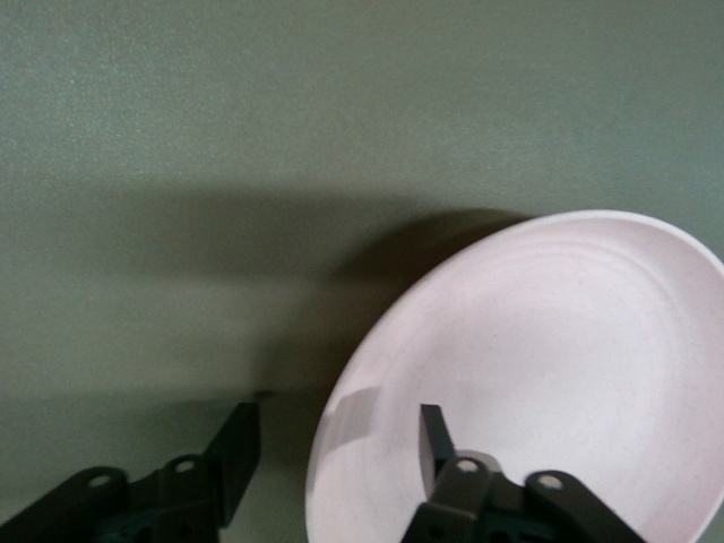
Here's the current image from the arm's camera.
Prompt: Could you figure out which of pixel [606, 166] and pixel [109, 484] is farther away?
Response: pixel [606, 166]

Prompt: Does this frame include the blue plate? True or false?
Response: false

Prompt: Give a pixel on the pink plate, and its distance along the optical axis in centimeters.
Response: [542, 375], 19 centimeters

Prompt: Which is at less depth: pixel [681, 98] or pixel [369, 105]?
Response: pixel [369, 105]

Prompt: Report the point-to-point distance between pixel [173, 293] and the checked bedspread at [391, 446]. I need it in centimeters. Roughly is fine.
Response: not in frame

